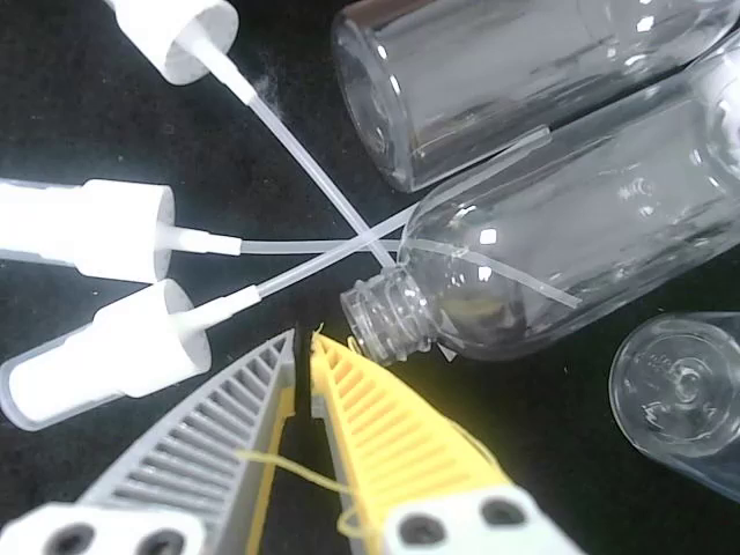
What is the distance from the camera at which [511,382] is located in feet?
0.55

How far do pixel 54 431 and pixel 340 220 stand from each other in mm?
114

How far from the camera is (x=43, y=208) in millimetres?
155

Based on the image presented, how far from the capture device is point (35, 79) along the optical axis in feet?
0.62

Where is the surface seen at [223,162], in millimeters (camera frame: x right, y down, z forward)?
(-51, -40, 182)

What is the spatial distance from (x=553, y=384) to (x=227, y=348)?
106 mm

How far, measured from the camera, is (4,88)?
7.49 inches

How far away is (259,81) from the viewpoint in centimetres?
18.4

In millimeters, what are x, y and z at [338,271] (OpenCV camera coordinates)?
(-11, -2, 176)

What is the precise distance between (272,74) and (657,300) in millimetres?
152

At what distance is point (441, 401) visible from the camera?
16.9cm

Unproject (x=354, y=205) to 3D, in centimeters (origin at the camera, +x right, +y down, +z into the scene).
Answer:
(-0.5, -2.4, 17.8)

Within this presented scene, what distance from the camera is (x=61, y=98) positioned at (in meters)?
0.19

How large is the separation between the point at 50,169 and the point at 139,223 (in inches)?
2.16

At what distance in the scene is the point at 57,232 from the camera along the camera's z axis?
0.15 m

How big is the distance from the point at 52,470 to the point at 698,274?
0.22 meters

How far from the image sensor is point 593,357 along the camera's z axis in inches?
6.67

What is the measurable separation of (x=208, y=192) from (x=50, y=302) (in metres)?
0.06
